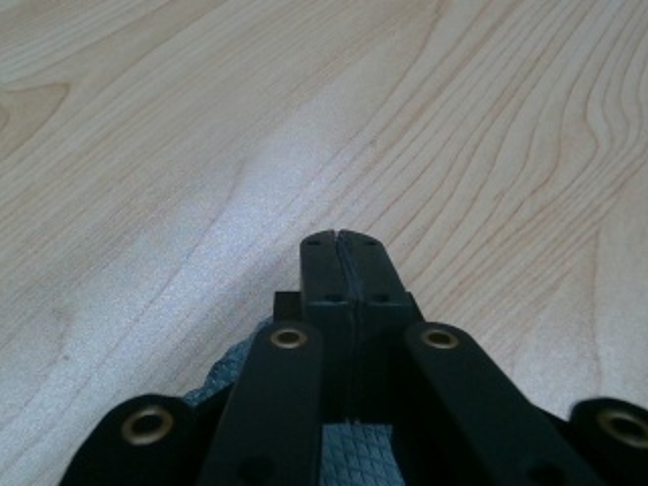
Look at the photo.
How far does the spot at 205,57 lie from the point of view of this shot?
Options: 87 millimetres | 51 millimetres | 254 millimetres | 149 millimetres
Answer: 149 millimetres
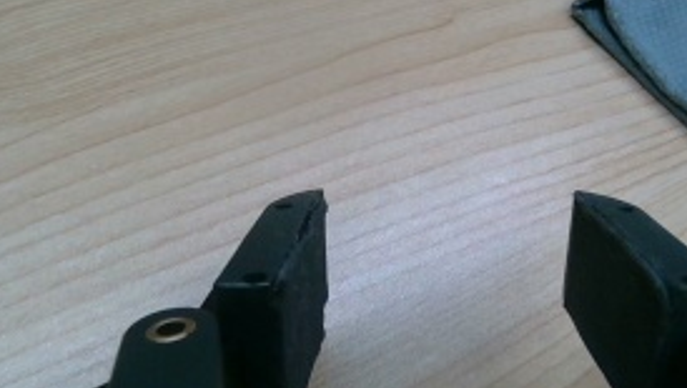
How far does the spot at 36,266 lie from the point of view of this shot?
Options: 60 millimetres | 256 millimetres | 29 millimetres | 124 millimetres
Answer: 124 millimetres
